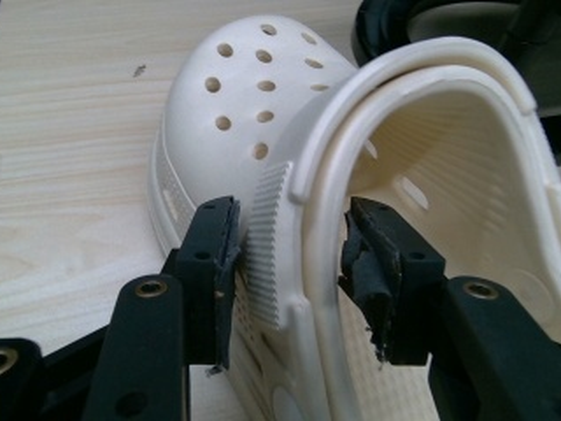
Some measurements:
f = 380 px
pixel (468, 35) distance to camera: 316mm
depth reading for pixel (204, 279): 74mm
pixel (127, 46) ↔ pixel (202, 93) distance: 155mm
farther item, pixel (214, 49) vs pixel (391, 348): pixel (214, 49)
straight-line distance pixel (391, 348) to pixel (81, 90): 248mm
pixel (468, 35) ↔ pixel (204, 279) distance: 333mm
